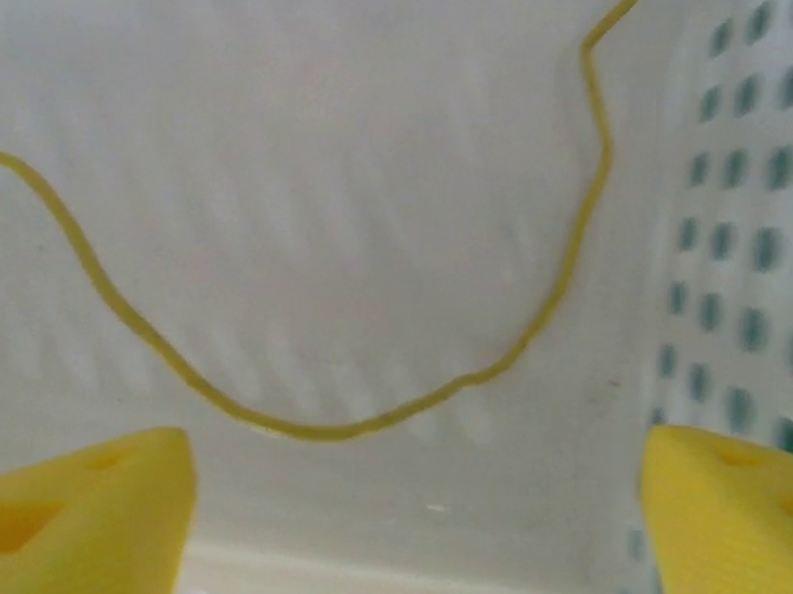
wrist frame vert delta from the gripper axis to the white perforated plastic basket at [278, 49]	up by 0.039 metres
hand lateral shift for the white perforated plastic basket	left by 0.035 metres
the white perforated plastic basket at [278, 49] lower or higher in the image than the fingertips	higher
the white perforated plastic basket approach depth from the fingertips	0.099 metres
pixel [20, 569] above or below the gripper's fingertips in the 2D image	below
